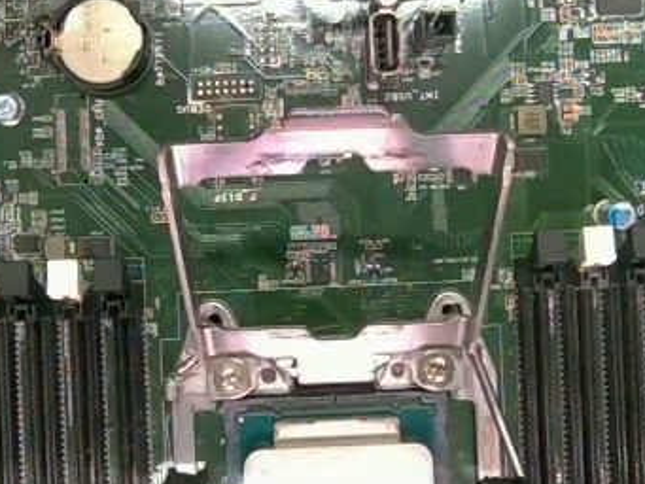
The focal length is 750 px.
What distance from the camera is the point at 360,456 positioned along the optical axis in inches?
6.81

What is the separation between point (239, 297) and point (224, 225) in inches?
0.69

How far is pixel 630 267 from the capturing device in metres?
0.169

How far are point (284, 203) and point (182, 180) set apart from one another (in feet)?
0.081

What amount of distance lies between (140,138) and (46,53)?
29 mm

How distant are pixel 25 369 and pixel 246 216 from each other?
6.3cm

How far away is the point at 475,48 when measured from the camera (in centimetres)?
18.0

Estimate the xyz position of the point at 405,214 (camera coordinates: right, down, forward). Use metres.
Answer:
(0.020, -0.007, 0.180)

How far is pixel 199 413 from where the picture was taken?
17.8 centimetres

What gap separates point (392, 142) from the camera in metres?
0.177

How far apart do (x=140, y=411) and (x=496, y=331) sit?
3.41 inches

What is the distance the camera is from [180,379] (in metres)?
0.177

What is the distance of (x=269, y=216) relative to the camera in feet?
0.588

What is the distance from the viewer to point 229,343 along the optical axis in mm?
177

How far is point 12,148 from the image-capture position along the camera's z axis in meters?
0.178

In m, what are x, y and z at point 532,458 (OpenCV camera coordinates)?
(0.050, 0.051, 0.180)

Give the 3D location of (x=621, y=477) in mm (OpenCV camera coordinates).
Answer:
(70, 55, 178)

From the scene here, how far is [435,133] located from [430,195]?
15mm
